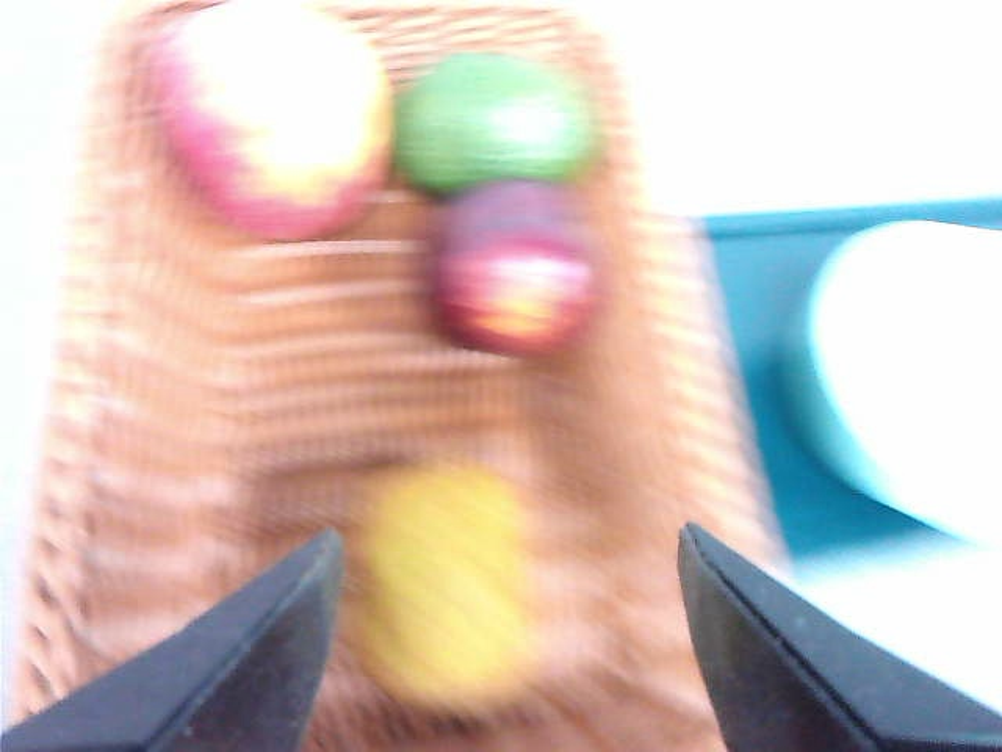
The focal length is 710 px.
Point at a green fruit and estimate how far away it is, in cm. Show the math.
Location: (493, 121)
Edges: (395, 131), (585, 105)
Size in pixels = √((585 - 395)² + (131 - 105)²) = 192 px
Physical size ≈ 7.3 cm
Distance from the camera = focal length × physical size / size in pixels = 710 × 7.3 / 192 = 27.0 cm
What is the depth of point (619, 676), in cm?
23.6
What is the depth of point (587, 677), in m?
0.241
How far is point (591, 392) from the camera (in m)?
0.270
